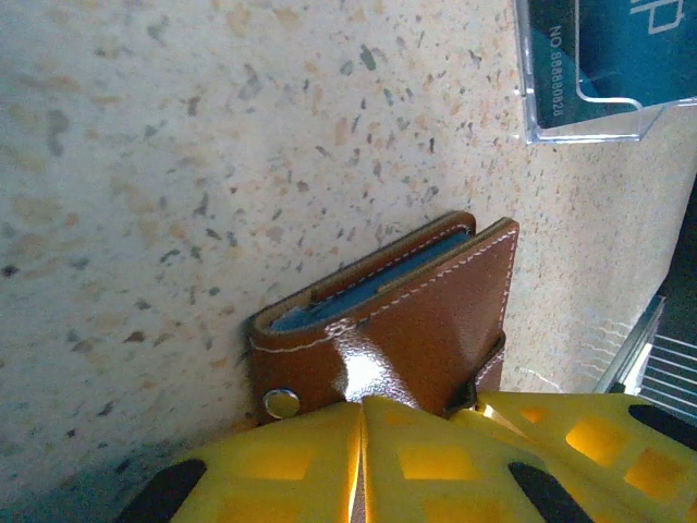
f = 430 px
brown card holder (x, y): column 408, row 321
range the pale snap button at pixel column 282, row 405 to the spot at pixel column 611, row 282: 0.303 meters
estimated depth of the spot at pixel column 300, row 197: 0.077 meters
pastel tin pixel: No pastel tin visible
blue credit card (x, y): column 365, row 286
